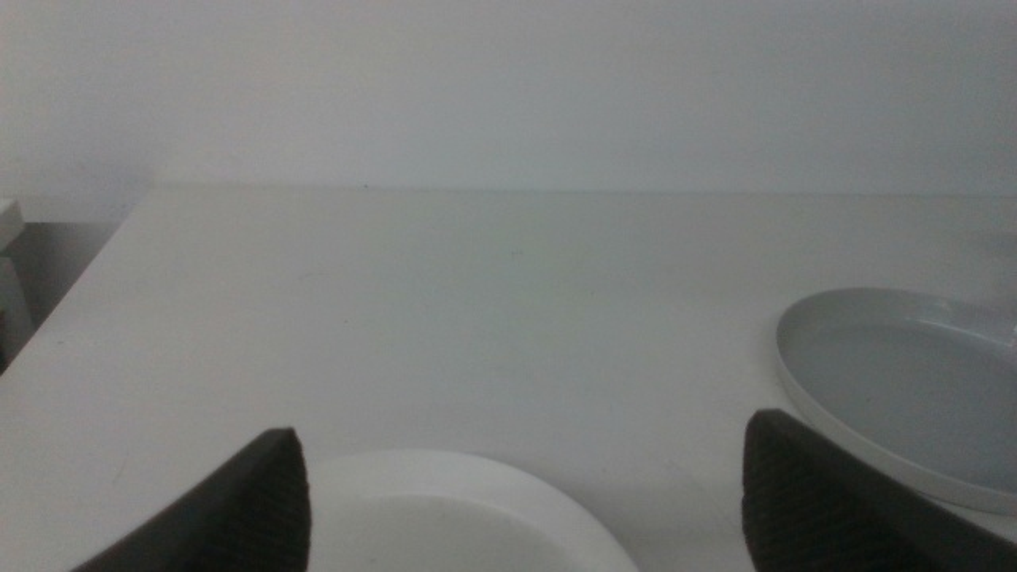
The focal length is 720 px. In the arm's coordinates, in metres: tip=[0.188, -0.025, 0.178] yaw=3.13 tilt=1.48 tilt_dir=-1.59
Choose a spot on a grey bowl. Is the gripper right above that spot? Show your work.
Grey bowl: pixel (914, 382)
Spot straight below the gripper: below the picture
Error right in the picture ≈ 0.238 m
Error up in the picture ≈ 0.245 m
Picture right, in the arm's axes = (cos(yaw), sin(yaw)) = (cos(3.13), sin(3.13)) = (-1.000, 0.012)
Picture up, in the arm's axes = (-sin(yaw), cos(yaw)) = (-0.012, -1.000)
Move = error right × picture right + error up × picture up = 0.238 × (-1.000, 0.012) + 0.245 × (-0.012, -1.000) = (-0.241, -0.242) m
Target = tip + move = (0.188, -0.025) + (-0.241, -0.242) = (-0.053, -0.267) m
Distance to move = √((-0.241)² + (-0.242)²) = 0.342 m
Lined up (within 0.02 m)? 0.342 ≥ 0.02, so no
